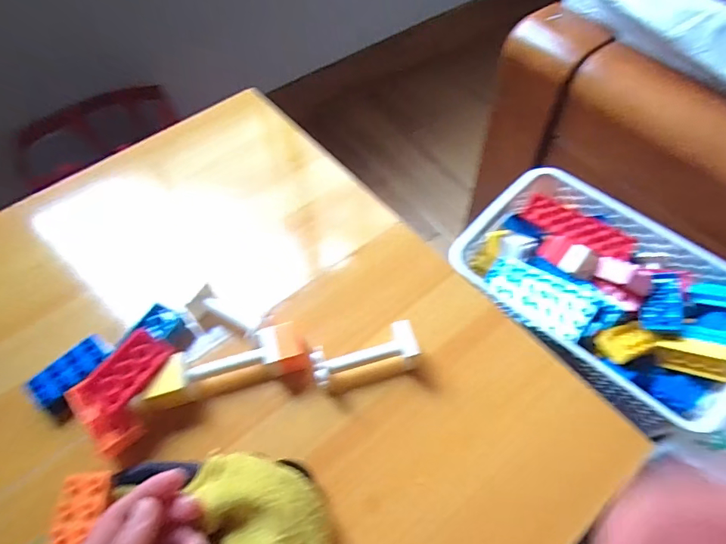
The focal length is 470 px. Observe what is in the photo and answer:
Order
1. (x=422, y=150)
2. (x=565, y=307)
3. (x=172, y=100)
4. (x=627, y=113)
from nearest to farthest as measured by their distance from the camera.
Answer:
(x=565, y=307), (x=627, y=113), (x=172, y=100), (x=422, y=150)

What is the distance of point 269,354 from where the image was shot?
0.39 m

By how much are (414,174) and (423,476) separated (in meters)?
1.02

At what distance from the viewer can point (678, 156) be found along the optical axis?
0.59m

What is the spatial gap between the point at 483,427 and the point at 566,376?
8.1 cm

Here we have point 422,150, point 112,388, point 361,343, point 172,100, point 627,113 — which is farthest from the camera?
point 422,150

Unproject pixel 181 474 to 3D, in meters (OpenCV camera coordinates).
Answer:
(-0.120, 0.133, 0.312)

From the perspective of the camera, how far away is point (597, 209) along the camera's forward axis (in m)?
0.60

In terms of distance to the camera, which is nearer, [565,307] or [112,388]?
[112,388]

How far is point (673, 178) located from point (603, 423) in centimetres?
41.1

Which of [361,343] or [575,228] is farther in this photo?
[575,228]

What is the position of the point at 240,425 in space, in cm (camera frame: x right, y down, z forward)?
(-10.0, 12.6, 38.7)

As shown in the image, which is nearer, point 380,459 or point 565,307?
point 380,459

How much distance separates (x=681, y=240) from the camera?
1.813 ft

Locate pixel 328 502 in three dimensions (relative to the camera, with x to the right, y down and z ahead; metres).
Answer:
(-0.025, 0.167, 0.344)

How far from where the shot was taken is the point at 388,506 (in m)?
0.35

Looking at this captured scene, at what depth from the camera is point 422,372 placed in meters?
0.40

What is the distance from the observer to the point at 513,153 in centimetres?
84.7

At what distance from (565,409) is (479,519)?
10.8 cm

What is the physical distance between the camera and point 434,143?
1.30 m

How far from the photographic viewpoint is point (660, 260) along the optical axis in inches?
22.22

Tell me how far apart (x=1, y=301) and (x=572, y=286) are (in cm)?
62.0

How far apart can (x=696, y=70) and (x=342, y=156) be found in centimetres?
79.0
